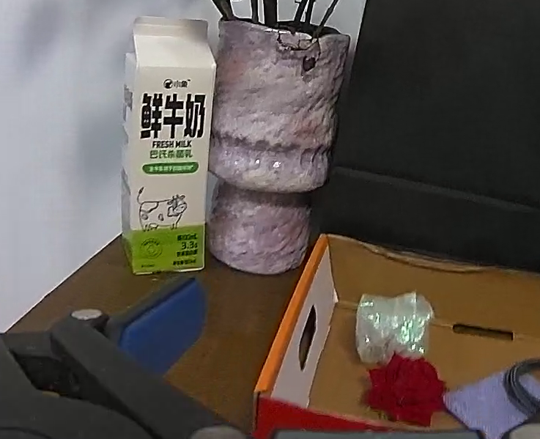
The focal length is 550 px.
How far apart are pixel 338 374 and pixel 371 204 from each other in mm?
162

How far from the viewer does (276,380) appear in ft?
1.006

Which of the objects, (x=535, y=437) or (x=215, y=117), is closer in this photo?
(x=535, y=437)

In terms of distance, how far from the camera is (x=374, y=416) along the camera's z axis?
37.3 cm

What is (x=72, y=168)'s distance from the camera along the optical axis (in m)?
0.712

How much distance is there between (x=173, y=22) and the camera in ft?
1.540

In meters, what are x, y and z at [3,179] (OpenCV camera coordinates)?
(-0.407, -0.047, 0.758)

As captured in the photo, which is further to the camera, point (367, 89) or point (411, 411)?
point (367, 89)

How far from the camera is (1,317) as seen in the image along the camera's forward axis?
0.871 m

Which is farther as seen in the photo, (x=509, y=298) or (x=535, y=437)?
(x=509, y=298)

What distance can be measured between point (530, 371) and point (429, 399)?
120 mm

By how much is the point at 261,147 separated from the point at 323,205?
0.079m

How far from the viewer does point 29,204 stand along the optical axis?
75.7 cm

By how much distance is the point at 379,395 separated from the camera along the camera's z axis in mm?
374

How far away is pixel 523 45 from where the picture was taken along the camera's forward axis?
410 mm

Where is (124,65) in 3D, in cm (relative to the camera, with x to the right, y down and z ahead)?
(-18.4, -18.1, 63.9)

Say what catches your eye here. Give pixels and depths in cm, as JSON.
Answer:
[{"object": "black paper bag", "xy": [493, 127], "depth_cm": 44.1}, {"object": "red fabric flower", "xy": [405, 388], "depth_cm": 37.0}, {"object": "milk carton", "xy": [168, 149], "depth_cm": 48.1}, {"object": "purple cloth", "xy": [482, 402], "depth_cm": 37.7}, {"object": "crumpled iridescent wrapper", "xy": [392, 323], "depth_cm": 40.1}]

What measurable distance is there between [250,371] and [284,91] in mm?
235
